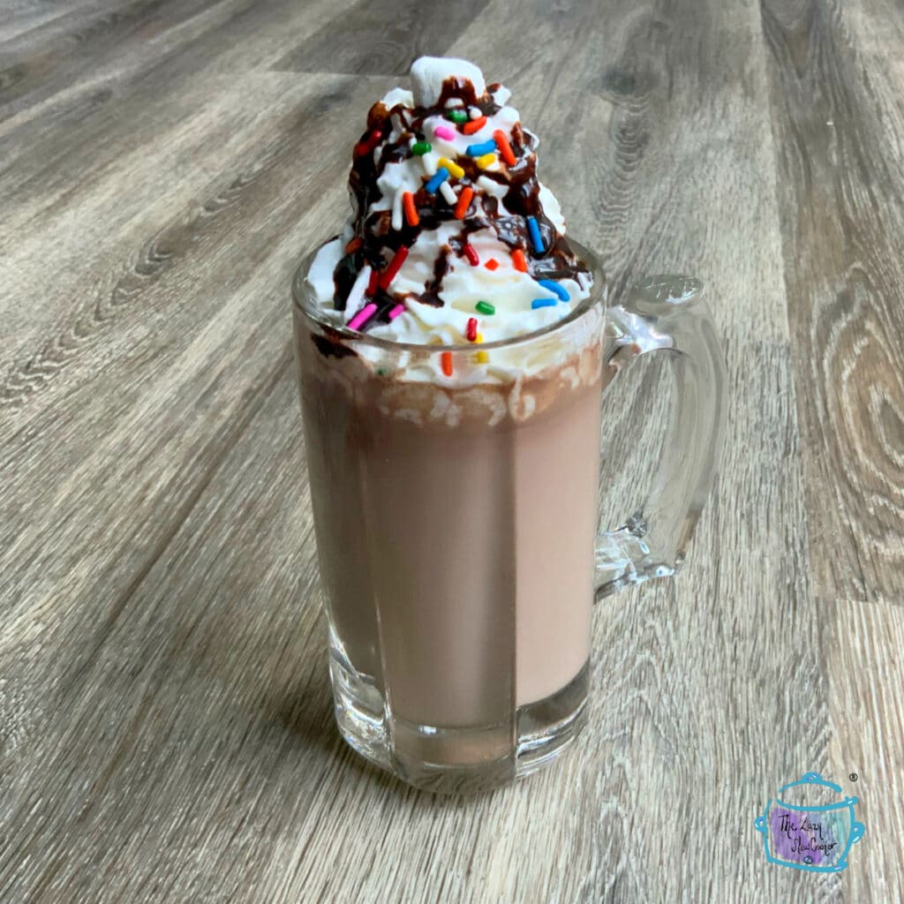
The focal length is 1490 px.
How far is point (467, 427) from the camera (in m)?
0.376
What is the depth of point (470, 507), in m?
0.388
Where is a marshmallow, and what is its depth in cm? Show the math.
Pixel: (439, 74)
Endpoints: (411, 81), (482, 72)
Size in the image = √((482 - 411)² + (81 - 72)²) = 72 px
Real size ≈ 1.8 cm
Distance = focal length · real size / size in the image = 1490 · 1.8 / 72 = 37.2 cm
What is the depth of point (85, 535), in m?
0.529
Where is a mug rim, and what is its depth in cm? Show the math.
Pixel: (433, 349)
Endpoints: (305, 316), (604, 305)
Size in the image = √((604 - 305)² + (316 - 305)²) = 299 px
Real size ≈ 7.7 cm
Distance = focal length · real size / size in the image = 1490 · 7.7 / 299 = 38.4 cm
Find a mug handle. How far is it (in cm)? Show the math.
Pixel: (686, 433)
Endpoints: (653, 576), (683, 278)
Size in the image = √((683 - 653)² + (576 - 278)²) = 300 px
Real size ≈ 8.8 cm
Distance = focal length · real size / size in the image = 1490 · 8.8 / 300 = 43.7 cm
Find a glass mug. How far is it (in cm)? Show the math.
Pixel: (487, 523)
Endpoints: (387, 766), (591, 256)
Size in the image = √((591 - 387)² + (766 - 256)²) = 549 px
Real size ≈ 15.0 cm
Distance = focal length · real size / size in the image = 1490 · 15.0 / 549 = 40.7 cm
